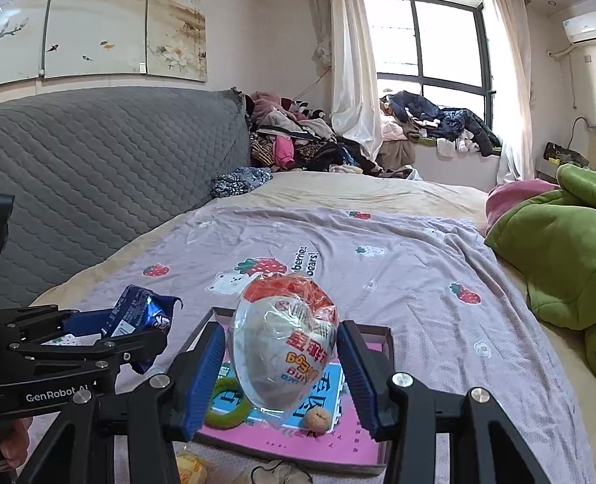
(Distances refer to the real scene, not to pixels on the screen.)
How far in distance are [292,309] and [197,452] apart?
0.276 metres

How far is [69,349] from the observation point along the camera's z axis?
0.332 ft

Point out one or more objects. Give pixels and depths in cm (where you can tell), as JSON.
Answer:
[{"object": "green ring", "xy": [229, 407]}, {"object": "window", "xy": [428, 47]}, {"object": "clear-wrapped surprise egg", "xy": [285, 347]}, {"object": "small nut", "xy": [319, 416], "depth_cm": 27.0}]

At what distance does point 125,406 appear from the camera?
0.061m

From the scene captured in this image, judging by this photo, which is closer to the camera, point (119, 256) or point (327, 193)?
point (119, 256)

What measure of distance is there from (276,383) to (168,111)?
1.286 metres

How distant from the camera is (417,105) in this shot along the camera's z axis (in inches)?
101.24

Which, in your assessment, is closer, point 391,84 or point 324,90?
point 324,90

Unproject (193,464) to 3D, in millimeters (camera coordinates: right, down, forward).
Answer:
(-107, 235, 204)

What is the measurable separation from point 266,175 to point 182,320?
3.872 ft

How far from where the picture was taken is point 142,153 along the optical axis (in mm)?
904

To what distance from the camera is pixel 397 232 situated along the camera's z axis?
0.767 m

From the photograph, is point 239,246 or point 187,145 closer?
point 239,246

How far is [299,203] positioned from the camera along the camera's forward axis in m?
1.101

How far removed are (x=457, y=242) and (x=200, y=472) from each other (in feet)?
2.499

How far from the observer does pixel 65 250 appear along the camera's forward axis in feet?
1.933

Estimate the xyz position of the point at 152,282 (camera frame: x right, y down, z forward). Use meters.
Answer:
(-0.337, 0.092, 0.571)

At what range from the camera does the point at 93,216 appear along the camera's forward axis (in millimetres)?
694
